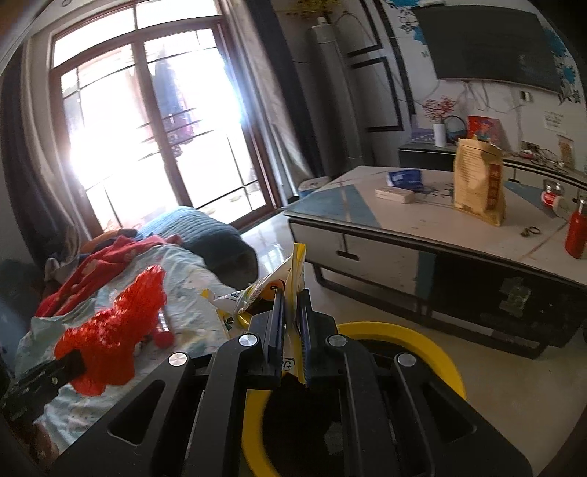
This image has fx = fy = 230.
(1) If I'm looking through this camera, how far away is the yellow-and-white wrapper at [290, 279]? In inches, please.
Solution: It's about 4.5 in away.
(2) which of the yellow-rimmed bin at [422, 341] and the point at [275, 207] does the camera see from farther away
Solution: The point at [275, 207] is further away.
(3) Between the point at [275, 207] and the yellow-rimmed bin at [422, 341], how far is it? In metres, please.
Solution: About 2.105 m.
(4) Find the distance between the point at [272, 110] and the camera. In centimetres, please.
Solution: Roughly 167.3 cm.
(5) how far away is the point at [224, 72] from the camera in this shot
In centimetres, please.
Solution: I'd estimate 156.6 cm.
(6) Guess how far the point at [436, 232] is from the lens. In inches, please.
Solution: Close to 21.9 in.
